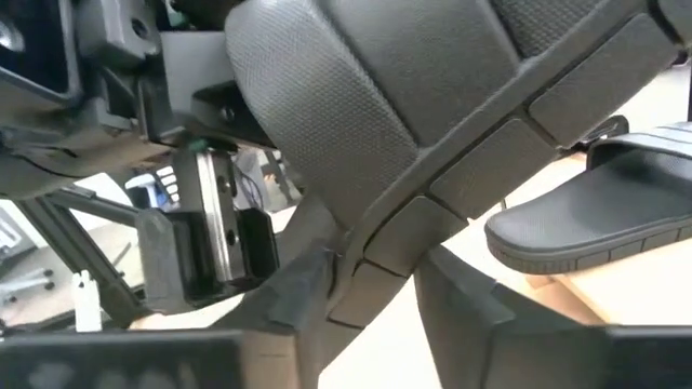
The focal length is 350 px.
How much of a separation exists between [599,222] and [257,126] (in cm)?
29.0

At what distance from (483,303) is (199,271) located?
0.081 m

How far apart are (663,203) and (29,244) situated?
147.69 inches

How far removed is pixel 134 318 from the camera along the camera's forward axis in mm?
523

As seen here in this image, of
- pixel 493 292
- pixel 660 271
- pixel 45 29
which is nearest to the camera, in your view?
pixel 493 292

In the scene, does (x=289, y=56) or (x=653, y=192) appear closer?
(x=289, y=56)

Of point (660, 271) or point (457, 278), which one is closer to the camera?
point (457, 278)

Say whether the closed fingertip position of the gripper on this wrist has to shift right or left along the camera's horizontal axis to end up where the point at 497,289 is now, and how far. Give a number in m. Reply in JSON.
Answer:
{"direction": "right", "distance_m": 0.021}

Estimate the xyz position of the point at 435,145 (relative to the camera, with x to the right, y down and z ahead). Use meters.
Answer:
(0.020, -0.010, 0.077)

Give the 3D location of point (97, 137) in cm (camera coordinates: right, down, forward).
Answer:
(-8.1, -1.8, 11.6)

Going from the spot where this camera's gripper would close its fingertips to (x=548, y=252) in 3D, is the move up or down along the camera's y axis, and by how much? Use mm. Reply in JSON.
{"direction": "down", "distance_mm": 28}

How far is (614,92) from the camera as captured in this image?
2.95 inches

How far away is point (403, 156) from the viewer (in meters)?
0.079

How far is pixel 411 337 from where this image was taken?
0.337 m

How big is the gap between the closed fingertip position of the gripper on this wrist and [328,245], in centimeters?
1.9

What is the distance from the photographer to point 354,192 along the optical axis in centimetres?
8.2

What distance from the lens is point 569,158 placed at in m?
0.512

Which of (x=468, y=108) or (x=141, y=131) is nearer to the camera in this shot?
(x=468, y=108)

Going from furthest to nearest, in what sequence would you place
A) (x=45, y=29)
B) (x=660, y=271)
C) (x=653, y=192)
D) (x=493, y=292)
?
(x=653, y=192)
(x=660, y=271)
(x=45, y=29)
(x=493, y=292)

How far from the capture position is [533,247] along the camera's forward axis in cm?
27.4

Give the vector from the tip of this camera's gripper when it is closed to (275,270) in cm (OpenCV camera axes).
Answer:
(-3.5, 1.0, 2.0)

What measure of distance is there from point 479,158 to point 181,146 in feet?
0.316

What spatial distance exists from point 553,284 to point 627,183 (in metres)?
0.112

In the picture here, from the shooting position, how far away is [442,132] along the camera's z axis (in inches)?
3.01

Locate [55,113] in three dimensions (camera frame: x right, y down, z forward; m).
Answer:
(-0.088, -0.024, 0.107)

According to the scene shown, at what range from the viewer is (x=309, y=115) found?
0.250 feet

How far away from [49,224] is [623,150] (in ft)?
2.150
